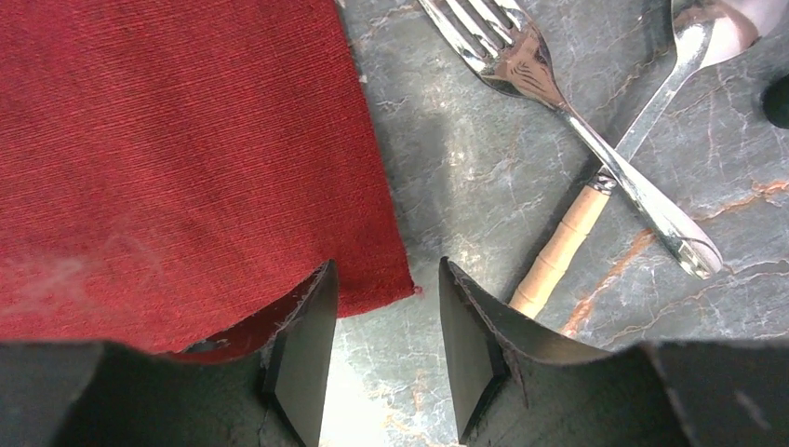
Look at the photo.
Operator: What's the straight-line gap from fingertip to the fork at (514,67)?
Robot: 3.2 in
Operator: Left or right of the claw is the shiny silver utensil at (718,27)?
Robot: right
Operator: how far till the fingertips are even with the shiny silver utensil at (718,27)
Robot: 1.8 in
